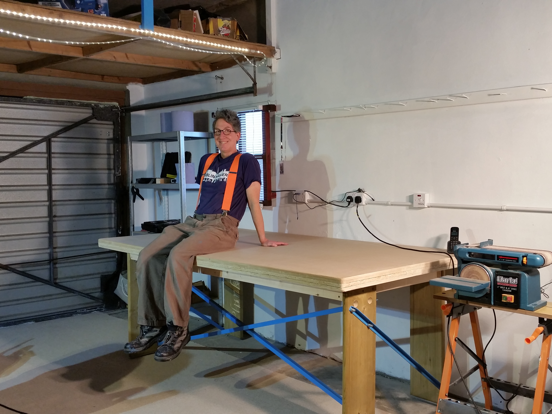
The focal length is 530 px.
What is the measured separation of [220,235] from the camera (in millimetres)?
3286

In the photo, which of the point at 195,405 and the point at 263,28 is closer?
the point at 195,405

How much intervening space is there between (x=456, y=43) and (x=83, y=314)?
14.9 feet

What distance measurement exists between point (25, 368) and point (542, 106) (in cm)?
395

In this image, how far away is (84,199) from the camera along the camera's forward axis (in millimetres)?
5878

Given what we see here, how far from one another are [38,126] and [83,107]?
52 cm

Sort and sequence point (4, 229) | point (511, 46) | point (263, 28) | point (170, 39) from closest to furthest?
point (511, 46) < point (170, 39) < point (263, 28) < point (4, 229)

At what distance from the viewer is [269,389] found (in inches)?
138

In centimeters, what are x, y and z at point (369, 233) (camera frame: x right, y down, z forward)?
(66, 19, 372)

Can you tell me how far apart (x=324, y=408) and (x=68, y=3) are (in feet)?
10.7

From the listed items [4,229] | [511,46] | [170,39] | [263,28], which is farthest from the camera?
[4,229]

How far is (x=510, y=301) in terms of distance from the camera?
2363mm

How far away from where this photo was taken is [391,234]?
142 inches

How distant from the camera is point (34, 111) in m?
5.51

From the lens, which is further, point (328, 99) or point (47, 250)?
point (47, 250)

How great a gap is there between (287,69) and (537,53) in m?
1.95

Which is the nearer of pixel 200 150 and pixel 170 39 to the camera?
pixel 170 39

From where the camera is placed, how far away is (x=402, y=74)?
346 centimetres

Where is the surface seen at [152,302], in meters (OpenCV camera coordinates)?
(-0.76, 0.59, 3.25)

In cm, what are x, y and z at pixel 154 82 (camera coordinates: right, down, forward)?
(-134, -137, 580)

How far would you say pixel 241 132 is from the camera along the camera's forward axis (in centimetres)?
461

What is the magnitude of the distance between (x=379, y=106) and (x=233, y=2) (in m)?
1.95

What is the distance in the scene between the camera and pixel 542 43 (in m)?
2.83
